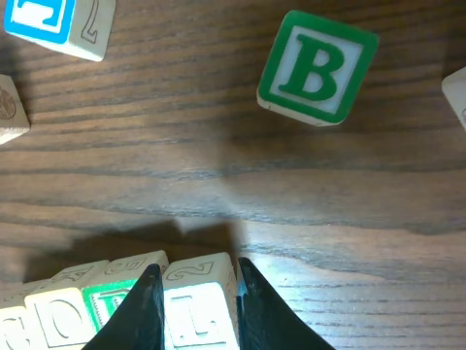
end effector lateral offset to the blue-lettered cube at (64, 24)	left by 4.8cm
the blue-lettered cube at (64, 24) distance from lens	11.9cm
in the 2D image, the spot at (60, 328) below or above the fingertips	below
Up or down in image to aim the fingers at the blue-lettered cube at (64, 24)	up
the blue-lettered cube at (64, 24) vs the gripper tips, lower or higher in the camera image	higher
